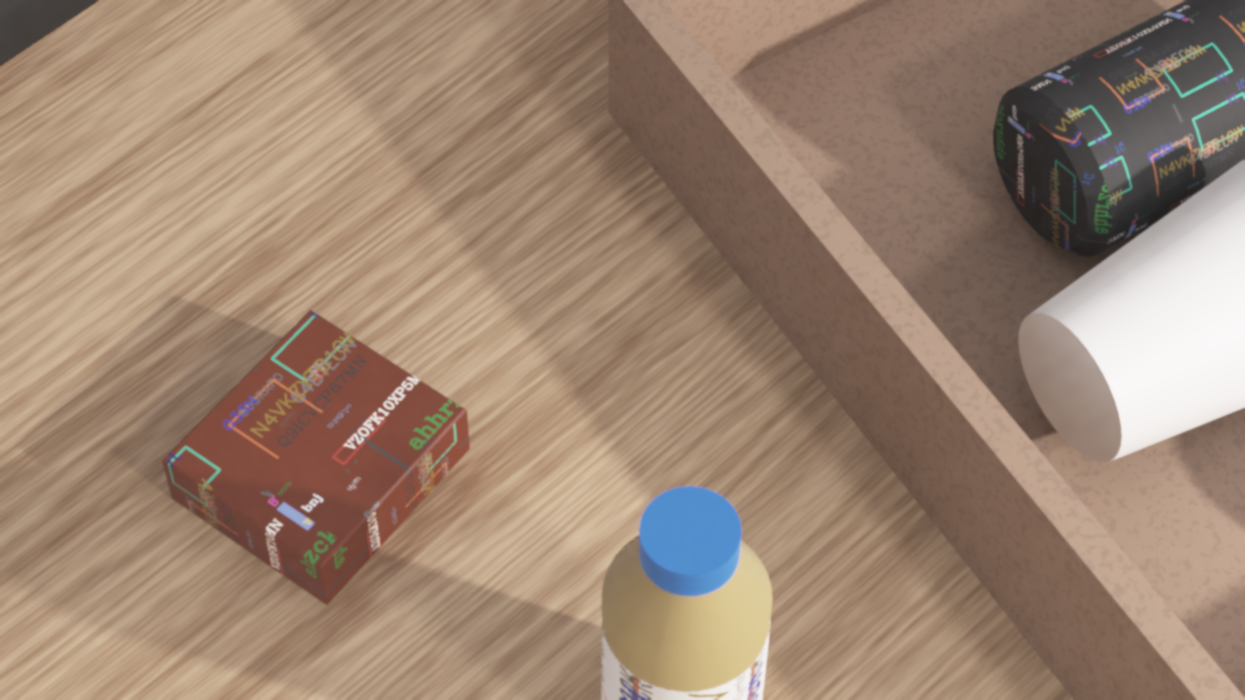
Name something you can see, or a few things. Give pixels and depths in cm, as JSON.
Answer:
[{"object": "box", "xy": [317, 455], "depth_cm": 93.6}]

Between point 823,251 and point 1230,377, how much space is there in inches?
5.65

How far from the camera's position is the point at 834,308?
3.102 feet

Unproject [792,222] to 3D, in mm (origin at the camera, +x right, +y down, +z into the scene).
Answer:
(59, -44, 943)

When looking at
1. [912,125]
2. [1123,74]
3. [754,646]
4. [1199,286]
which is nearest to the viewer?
[754,646]

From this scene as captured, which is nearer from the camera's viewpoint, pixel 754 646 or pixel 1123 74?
pixel 754 646

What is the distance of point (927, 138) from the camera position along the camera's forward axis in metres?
1.04

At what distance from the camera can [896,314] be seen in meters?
0.91

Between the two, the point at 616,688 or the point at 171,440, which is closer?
the point at 616,688

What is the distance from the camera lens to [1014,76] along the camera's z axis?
3.487 feet

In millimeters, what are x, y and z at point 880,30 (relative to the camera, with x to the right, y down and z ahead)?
(101, -126, 1075)

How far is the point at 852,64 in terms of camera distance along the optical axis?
1066mm

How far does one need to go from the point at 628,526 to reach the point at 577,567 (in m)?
0.02

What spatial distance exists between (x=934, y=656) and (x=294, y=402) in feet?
0.78

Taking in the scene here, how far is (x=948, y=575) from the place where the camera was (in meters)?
0.94

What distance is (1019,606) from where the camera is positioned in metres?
0.92

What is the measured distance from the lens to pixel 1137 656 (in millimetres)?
857

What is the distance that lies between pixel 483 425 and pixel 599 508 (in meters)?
0.05
